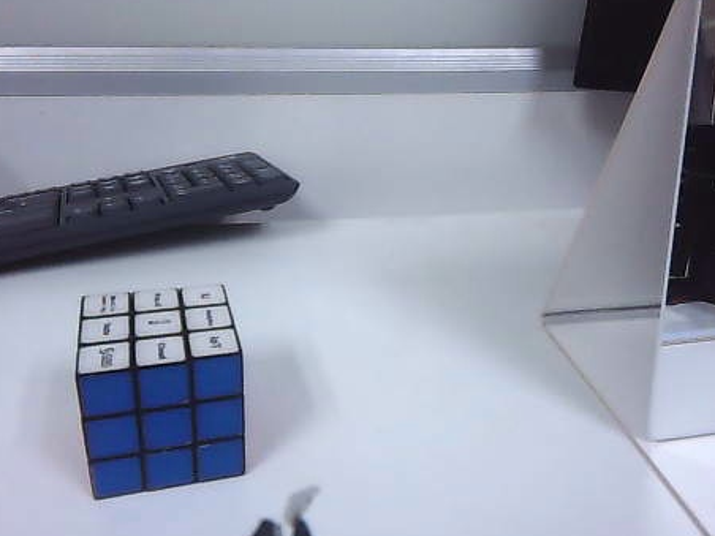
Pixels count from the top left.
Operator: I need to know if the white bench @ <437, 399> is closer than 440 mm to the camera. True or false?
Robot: true
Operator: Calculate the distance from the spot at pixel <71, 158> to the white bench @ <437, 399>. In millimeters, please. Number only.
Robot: 395
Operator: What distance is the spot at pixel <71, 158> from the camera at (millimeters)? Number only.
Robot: 582
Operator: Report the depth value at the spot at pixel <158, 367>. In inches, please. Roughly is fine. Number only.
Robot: 10
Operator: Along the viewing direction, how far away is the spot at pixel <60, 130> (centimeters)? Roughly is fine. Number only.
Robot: 57
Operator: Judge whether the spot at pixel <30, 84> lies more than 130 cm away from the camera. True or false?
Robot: false
